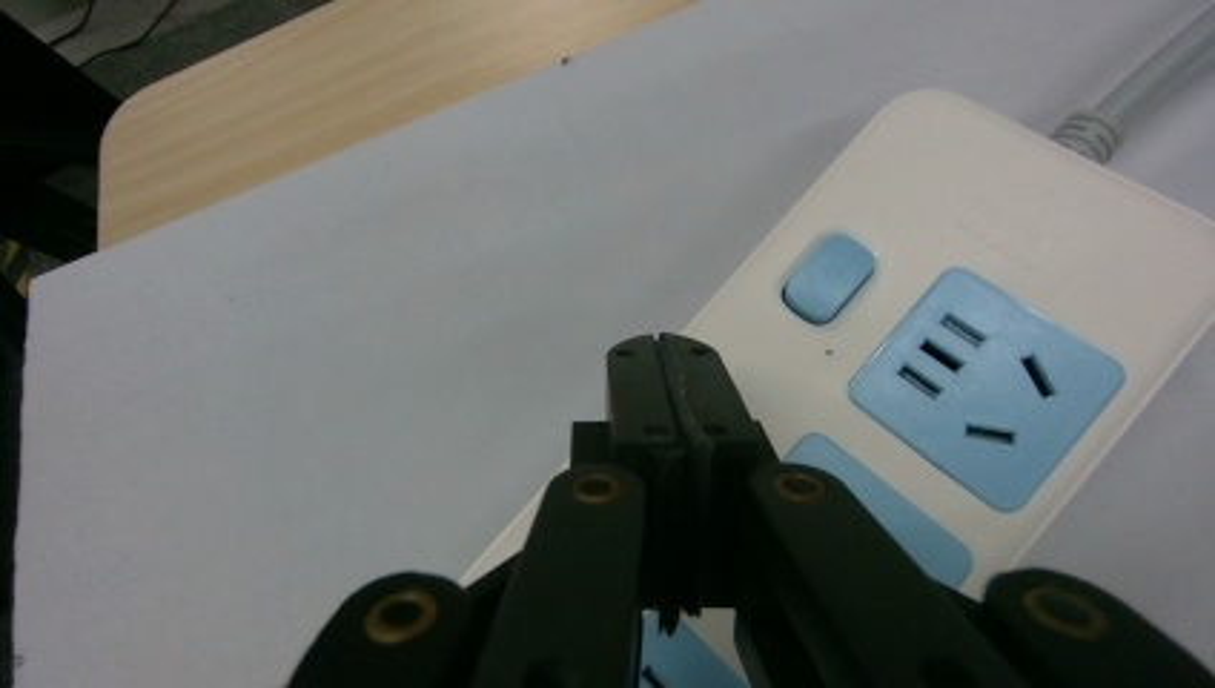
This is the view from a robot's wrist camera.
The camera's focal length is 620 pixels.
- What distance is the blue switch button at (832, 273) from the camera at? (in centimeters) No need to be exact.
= 12
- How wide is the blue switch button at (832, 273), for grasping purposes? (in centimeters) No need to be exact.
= 1
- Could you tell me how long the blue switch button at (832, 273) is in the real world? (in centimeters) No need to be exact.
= 2
